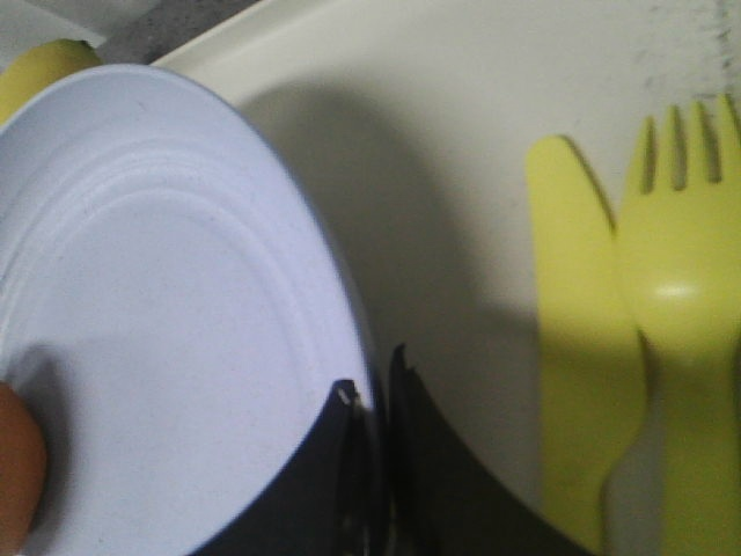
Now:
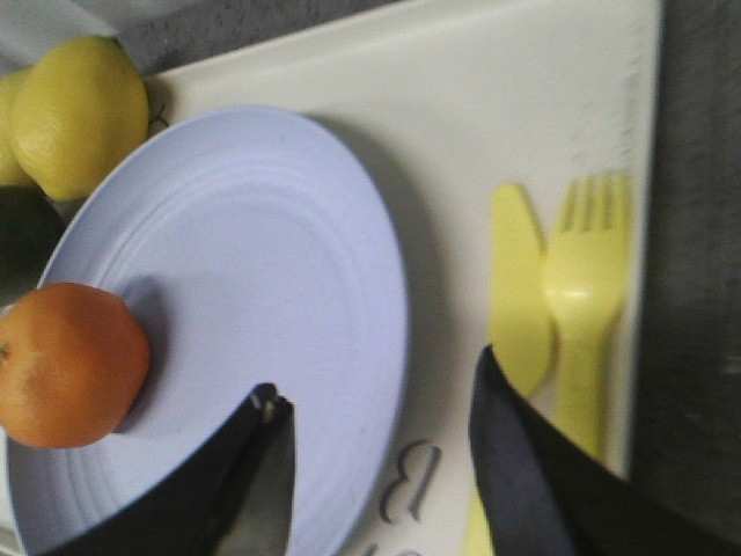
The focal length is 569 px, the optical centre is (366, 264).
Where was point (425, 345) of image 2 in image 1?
[455, 377]
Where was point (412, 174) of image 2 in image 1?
[422, 145]
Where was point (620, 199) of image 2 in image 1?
[727, 134]
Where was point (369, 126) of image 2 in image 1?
[365, 92]
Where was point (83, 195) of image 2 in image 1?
hidden
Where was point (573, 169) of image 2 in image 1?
[647, 102]
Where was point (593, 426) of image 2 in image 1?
[721, 500]
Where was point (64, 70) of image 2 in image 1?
[21, 81]
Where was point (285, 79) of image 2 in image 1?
[267, 54]
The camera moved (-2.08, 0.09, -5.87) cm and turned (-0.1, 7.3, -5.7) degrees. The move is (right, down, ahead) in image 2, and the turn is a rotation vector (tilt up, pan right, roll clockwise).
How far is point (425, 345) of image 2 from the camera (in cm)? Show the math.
Match in image 1: (455, 377)
Lens distortion: small
Corrected for the turn = (455, 377) rotated by (0.1, -7.3, 5.7) degrees = (370, 379)
Shift in x = 370 − 425 = -55 px
Pixels from centre = 370 − 366 = 4 px
Depth = (focal length × move right − pixels from centre × move ahead) ÷ shift = (569 × (-2.08) − 4 × (-5.87)) ÷ (-55) = (-1183.52 − (-23.48)) ÷ (-55) = -1160.04 ÷ (-55) = 21.1 cm
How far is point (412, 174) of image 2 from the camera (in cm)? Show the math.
Match in image 1: (422, 145)
Lens distortion: small
Corrected for the turn = (422, 145) rotated by (0.1, -7.3, 5.7) degrees = (361, 147)
Shift in x = 361 − 412 = -51 px
Pixels from centre = 361 − 366 = -5 px
Depth = (focal length × move right − pixels from centre × move ahead) ÷ shift = (569 × (-2.08) − (-5) × (-5.87)) ÷ (-51) = (-1183.52 − 29.35) ÷ (-51) = -1212.87 ÷ (-51) = 23.8 cm
